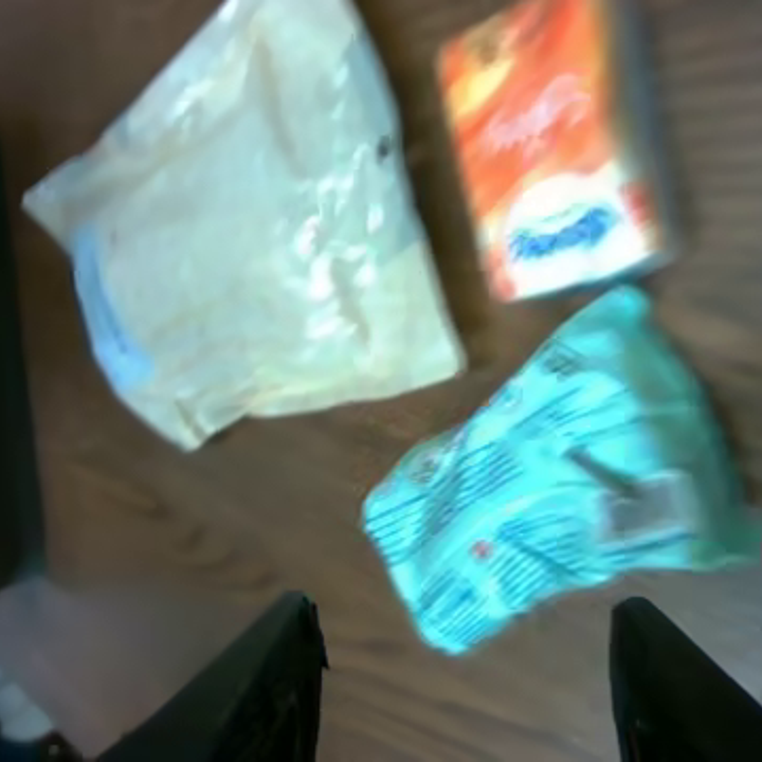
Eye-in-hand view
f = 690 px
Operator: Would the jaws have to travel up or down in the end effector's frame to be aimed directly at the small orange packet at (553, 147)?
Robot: up
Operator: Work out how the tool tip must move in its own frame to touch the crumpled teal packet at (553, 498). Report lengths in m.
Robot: right by 0.020 metres, down by 0.043 metres, forward by 0.095 metres
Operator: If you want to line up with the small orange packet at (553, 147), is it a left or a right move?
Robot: right
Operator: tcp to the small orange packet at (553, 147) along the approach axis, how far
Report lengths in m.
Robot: 0.109 metres
